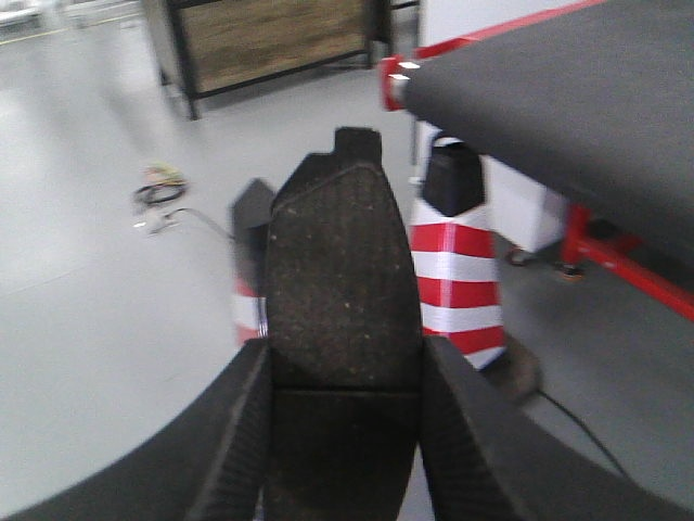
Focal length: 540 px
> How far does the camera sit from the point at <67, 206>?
2.19 metres.
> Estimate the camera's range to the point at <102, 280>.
1.79 metres.
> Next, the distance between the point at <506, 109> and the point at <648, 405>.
0.89 metres.
